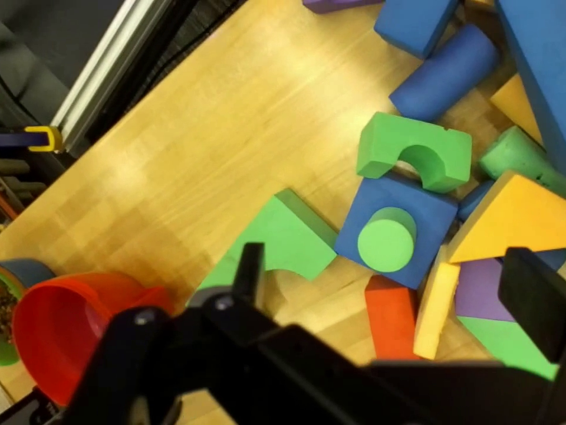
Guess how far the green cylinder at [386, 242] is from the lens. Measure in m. 0.296 m.
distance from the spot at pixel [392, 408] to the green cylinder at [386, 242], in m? 0.232 m.
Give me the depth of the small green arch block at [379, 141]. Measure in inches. 11.8 in.
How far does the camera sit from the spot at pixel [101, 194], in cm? 48.2 cm.
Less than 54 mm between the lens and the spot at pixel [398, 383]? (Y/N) N.
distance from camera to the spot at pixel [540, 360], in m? 0.323 m.
